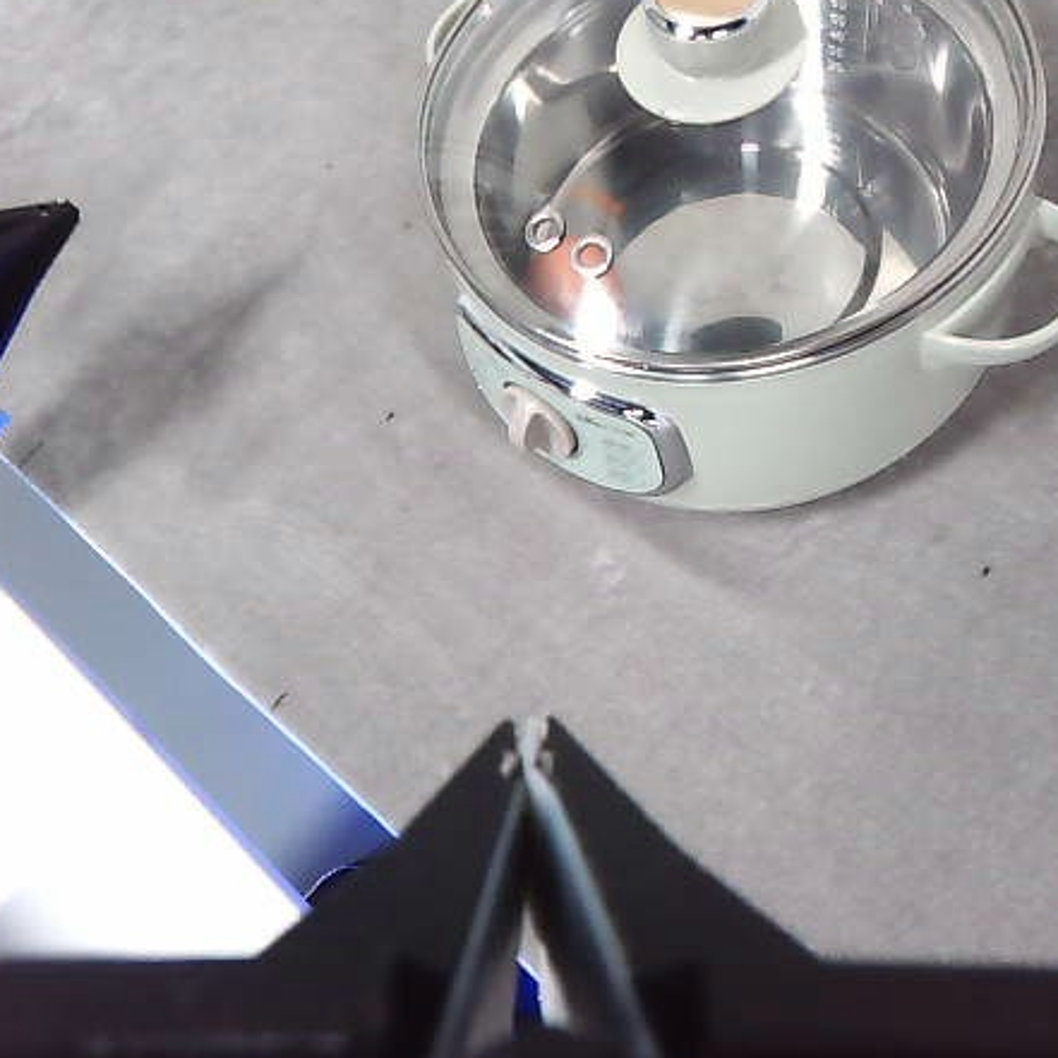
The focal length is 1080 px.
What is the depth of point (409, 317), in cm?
59.1
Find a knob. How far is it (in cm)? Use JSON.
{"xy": [536, 428], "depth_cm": 44.6}
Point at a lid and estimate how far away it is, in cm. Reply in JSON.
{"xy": [706, 171], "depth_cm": 53.7}
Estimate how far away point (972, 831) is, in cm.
43.4
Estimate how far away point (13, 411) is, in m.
0.622
